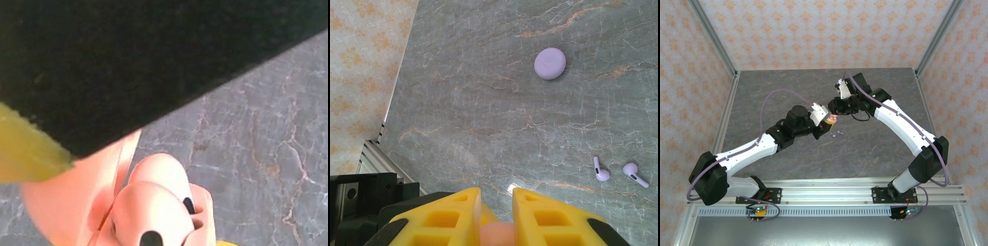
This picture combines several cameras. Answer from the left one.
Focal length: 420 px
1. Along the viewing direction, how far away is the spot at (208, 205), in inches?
about 3 in
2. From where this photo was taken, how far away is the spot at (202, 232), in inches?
about 3 in
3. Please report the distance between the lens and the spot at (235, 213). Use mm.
about 335 mm
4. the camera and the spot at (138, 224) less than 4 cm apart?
no
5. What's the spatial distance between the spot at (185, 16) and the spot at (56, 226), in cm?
about 4 cm
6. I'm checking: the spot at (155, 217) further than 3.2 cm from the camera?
yes
